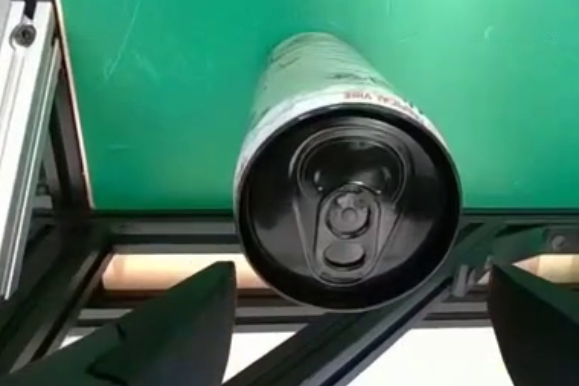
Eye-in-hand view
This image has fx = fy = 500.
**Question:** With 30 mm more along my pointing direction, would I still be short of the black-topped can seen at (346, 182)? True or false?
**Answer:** False

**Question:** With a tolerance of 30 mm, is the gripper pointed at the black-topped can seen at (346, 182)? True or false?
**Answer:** True

